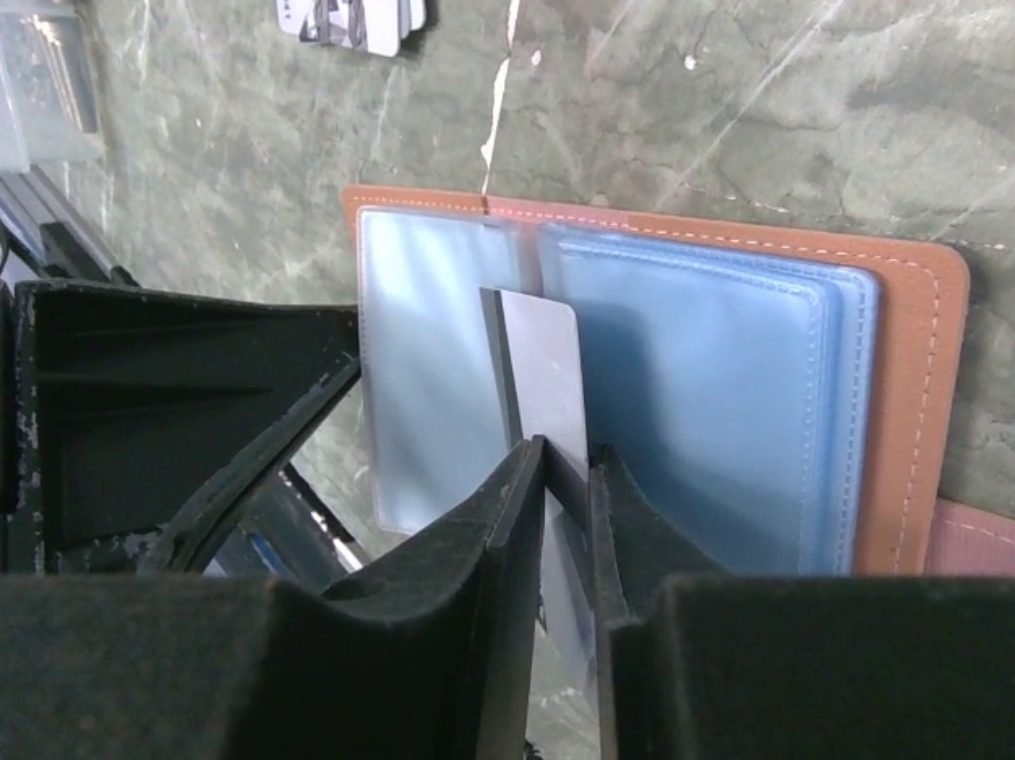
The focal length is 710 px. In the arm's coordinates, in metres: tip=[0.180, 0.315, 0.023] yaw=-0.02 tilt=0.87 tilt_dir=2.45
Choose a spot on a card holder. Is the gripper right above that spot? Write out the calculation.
Card holder: at (725, 334)
Going straight down, the gripper lands at: (607, 435)
Error right in the image: about 0.033 m
Error up in the image: about 0.034 m
Image right, in the arm's axes = (cos(yaw), sin(yaw)) = (cos(-0.02), sin(-0.02)) = (1.000, -0.020)
Image up, in the arm's axes = (-sin(yaw), cos(yaw)) = (0.020, 1.000)
Move = error right * image right + error up * image up = 0.033 * (1.000, -0.020) + 0.034 * (0.020, 1.000) = (0.034, 0.033) m
Goal = tip + move = (0.180, 0.315) + (0.034, 0.033) = (0.214, 0.348) m
Distance to move = sqrt(0.034^2 + 0.033^2) = 0.047 m
Lined up (within 0.02 m)? 0.047 >= 0.02, so no
